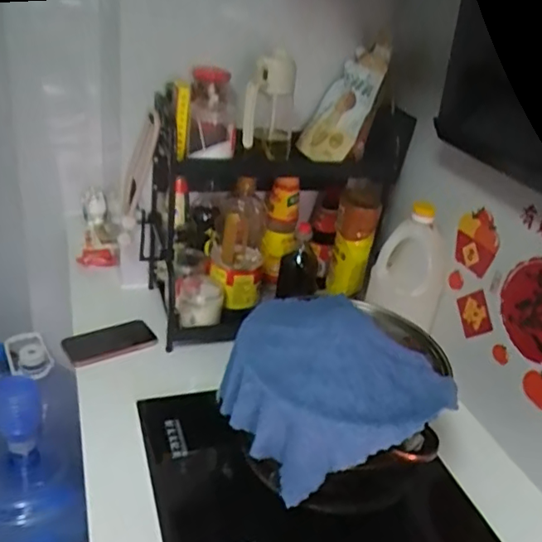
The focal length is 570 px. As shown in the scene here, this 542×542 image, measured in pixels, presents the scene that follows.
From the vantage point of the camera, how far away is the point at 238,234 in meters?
1.051

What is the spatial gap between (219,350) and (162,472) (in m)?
0.390

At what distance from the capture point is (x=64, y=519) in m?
1.246

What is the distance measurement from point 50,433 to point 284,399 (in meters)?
1.100

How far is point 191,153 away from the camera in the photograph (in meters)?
0.935

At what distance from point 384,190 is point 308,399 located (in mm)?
570

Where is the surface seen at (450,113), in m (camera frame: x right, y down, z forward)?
(0.274, -0.240, 0.872)

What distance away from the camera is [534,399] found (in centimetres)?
80.8

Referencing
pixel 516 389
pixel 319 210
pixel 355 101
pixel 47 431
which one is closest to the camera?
pixel 516 389

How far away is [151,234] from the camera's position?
104.8 cm

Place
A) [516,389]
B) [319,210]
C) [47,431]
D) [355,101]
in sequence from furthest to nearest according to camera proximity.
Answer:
[47,431]
[319,210]
[355,101]
[516,389]

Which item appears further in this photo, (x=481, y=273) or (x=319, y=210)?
(x=319, y=210)

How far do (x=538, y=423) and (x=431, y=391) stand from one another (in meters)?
0.259

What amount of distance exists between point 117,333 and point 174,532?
20.24 inches

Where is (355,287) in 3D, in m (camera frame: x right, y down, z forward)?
(0.158, 0.030, 1.070)

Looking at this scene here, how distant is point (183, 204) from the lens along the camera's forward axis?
3.328 ft

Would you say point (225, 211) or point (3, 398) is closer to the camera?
point (225, 211)

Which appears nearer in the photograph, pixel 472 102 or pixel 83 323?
pixel 472 102

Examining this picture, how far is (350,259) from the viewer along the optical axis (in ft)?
3.434

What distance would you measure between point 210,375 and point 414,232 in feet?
1.432

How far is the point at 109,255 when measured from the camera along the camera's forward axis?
124.4 centimetres

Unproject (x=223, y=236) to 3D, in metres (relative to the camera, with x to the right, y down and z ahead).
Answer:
(-0.085, -0.061, 1.015)

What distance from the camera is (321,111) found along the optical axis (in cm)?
109.0
